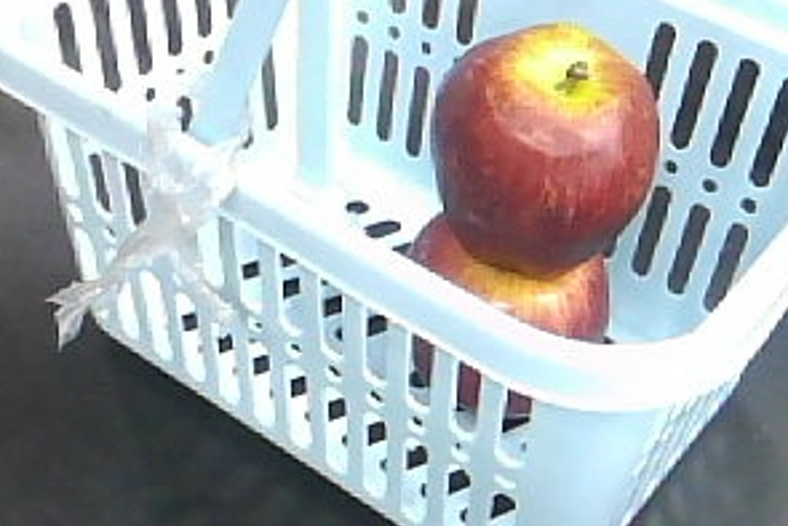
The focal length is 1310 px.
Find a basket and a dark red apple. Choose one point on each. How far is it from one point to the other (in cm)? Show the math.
Basket: pixel (241, 20), depth: about 32.6 cm
Dark red apple: pixel (543, 134), depth: about 39.4 cm
Gap across the image: about 8.4 cm
Depth gap = 39.4 - 32.6 = 6.8 cm
Distance = sqrt(gap across the image^2 + depth gap^2) = sqrt(8.4^2 + 6.8^2) = 10.8 cm
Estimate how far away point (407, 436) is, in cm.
40.2
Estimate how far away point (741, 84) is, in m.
0.543
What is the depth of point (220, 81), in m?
0.337
